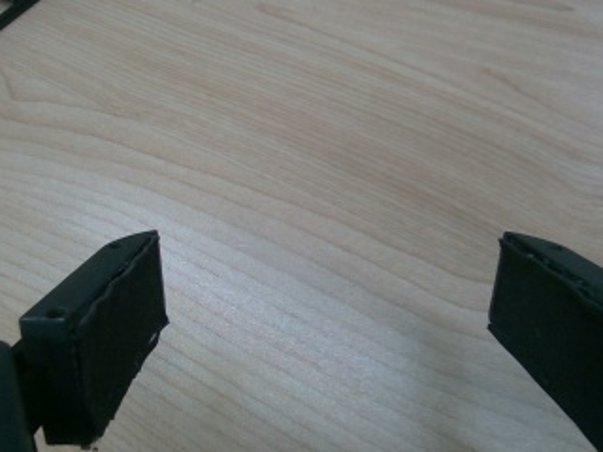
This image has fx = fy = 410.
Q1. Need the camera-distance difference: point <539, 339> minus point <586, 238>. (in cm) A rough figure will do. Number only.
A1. -6

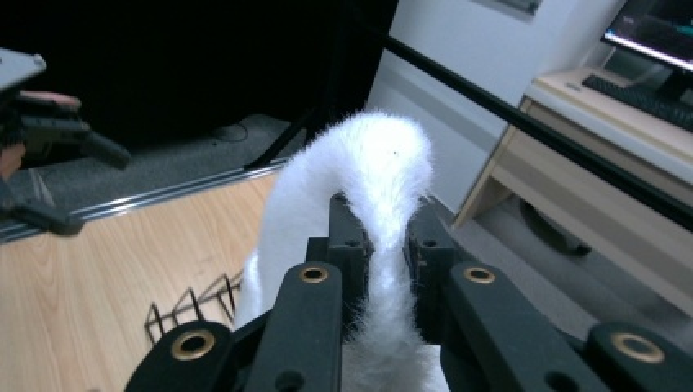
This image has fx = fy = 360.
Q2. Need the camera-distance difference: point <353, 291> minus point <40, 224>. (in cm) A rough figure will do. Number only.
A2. -18

